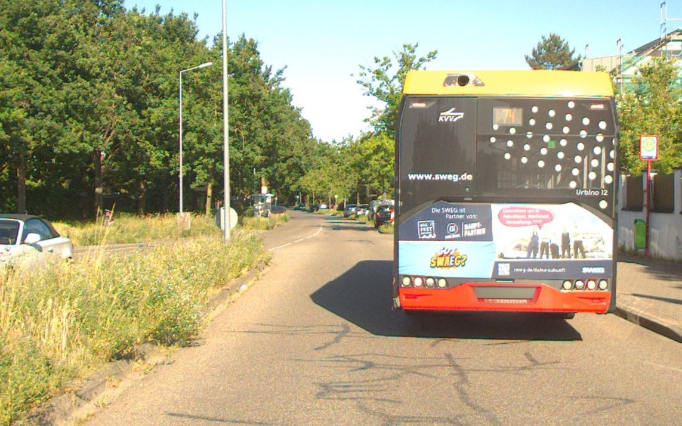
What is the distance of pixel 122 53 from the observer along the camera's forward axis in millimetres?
59512

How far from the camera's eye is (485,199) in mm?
10640

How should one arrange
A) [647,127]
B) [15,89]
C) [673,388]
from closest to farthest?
[673,388]
[647,127]
[15,89]

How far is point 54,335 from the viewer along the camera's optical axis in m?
8.39

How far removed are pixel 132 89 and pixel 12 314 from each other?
2087 inches

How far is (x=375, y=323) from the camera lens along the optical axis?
1280 cm

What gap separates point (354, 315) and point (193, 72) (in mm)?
47430

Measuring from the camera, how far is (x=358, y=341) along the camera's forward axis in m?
11.2

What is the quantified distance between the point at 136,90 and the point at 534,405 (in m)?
56.0

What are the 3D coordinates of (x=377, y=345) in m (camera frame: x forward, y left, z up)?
(10.81, -0.42, -1.42)

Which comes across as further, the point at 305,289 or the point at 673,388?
the point at 305,289

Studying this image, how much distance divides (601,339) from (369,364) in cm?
350

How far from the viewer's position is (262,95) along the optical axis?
186 feet

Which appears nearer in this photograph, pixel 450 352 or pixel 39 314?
pixel 39 314

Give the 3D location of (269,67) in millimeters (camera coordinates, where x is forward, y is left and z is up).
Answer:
(58039, 4279, 8315)

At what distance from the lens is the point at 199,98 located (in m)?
64.4

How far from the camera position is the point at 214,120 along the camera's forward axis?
55.6m

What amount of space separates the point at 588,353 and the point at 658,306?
14.2 feet

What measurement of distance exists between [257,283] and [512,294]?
9.15m

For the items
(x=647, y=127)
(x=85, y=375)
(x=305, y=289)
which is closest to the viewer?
(x=85, y=375)

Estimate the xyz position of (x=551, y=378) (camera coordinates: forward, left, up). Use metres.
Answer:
(8.76, -1.93, -1.45)

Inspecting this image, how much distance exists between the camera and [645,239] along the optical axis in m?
24.3

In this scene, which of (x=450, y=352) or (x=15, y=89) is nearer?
(x=450, y=352)
